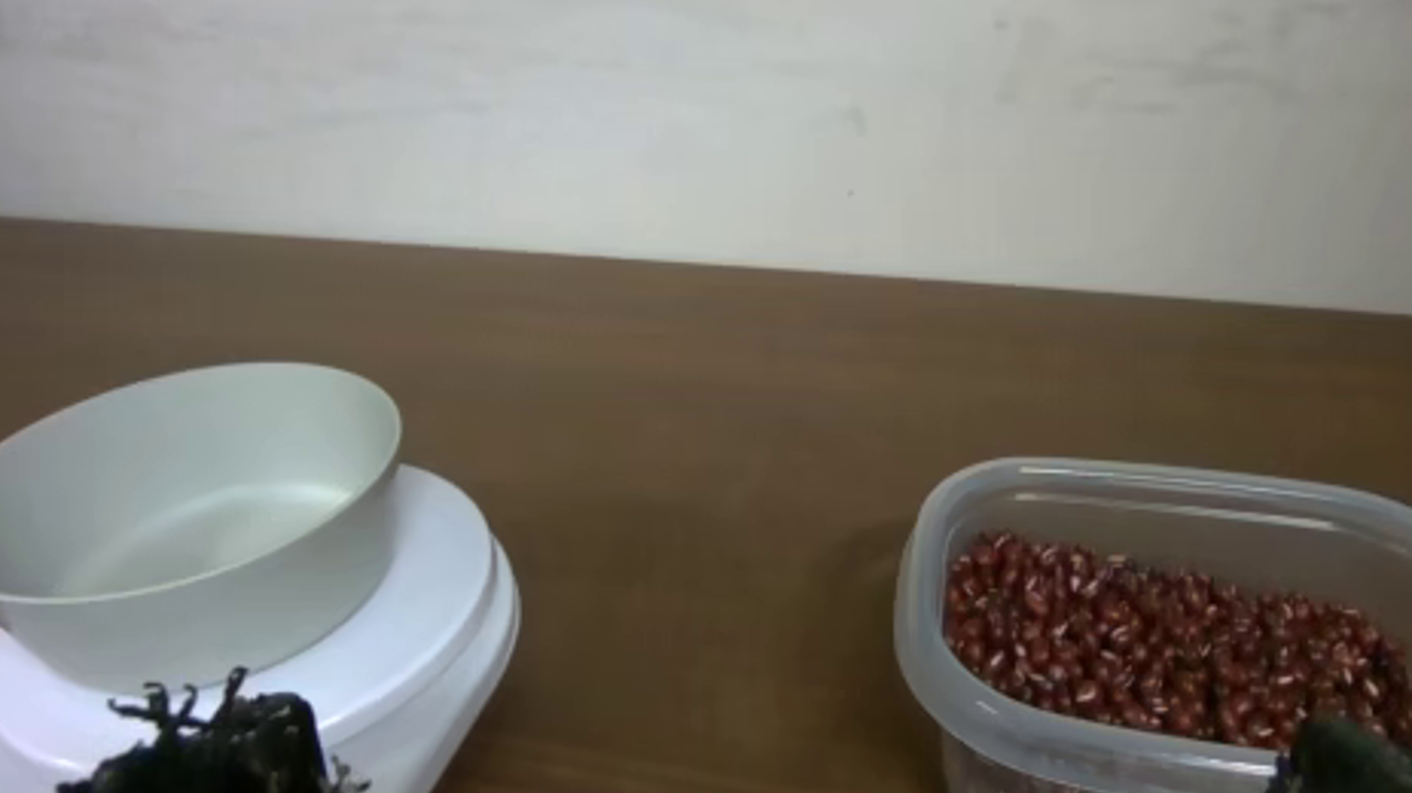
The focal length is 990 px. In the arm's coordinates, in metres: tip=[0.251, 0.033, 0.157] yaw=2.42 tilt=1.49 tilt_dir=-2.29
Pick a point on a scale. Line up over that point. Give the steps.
Scale: pixel (397, 678)
Spot straight below the gripper: below the picture
Offset right in the picture ≈ -0.119 m
Offset up in the picture ≈ 0.137 m
Picture right, in the arm's axes = (cos(yaw), sin(yaw)) = (cos(2.42), sin(2.42)) = (-0.751, 0.661)
Picture up, in the arm's axes = (-sin(yaw), cos(yaw)) = (-0.661, -0.751)
Move = offset right × picture right + offset up × picture up = -0.119 × (-0.751, 0.661) + 0.137 × (-0.661, -0.751) = (-0.001, -0.182) m
Target = tip + move = (0.251, 0.033) + (-0.001, -0.182) = (0.250, -0.149) m
Length of the move = √((-0.001)² + (-0.182)²) = 0.182 m
Lined up before moving (within 0.02 m)? 0.182 ≥ 0.02, so no
